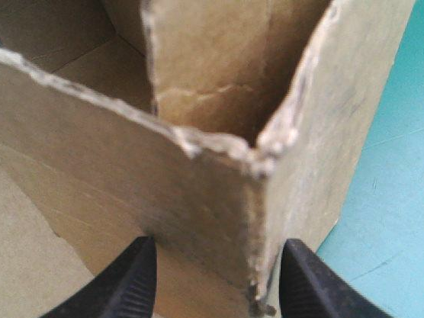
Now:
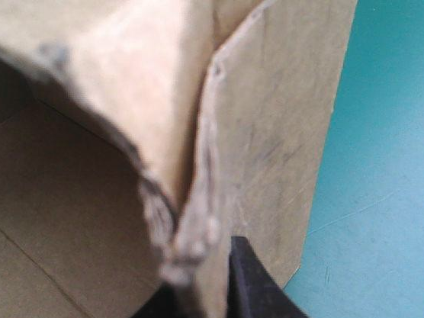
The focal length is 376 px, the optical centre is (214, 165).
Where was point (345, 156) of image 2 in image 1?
[401, 86]
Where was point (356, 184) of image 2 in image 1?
[409, 111]
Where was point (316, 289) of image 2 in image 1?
[364, 193]
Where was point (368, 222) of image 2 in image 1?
[417, 143]
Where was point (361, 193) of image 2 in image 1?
[413, 119]
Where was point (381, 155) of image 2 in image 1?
out of view
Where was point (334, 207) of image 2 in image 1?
[386, 129]
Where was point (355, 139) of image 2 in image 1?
[413, 72]
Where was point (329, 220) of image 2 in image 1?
[380, 139]
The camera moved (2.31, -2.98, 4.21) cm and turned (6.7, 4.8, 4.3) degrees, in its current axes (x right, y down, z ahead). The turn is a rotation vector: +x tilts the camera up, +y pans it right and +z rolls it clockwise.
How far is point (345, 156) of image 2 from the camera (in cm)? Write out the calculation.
Match in image 1: (401, 86)
Lens distortion: small
With the camera's turn undone = (401, 86) rotated by (-6.7, -4.8, -4.3) degrees = (356, 121)
Shift in y = 121 − 156 = -35 px
Pixels from centre = 121 − 165 = -44 px
Depth = (focal length × move down − pixels from centre × move ahead) ÷ shift = (376 × (-2.98) − (-44) × 4.21) ÷ (-35) = (-1120.48 − (-185.24)) ÷ (-35) = -935.24 ÷ (-35) = 26.7 cm
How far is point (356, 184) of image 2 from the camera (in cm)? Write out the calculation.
Match in image 1: (409, 111)
Lens distortion: small
With the camera's turn undone = (409, 111) rotated by (-6.7, -4.8, -4.3) degrees = (366, 144)
Shift in y = 144 − 184 = -40 px
Pixels from centre = 144 − 165 = -21 px
Depth = (focal length × move down − pixels from centre × move ahead) ÷ shift = (376 × (-2.98) − (-21) × 4.21) ÷ (-40) = (-1120.48 − (-88.41)) ÷ (-40) = -1032.07 ÷ (-40) = 25.8 cm
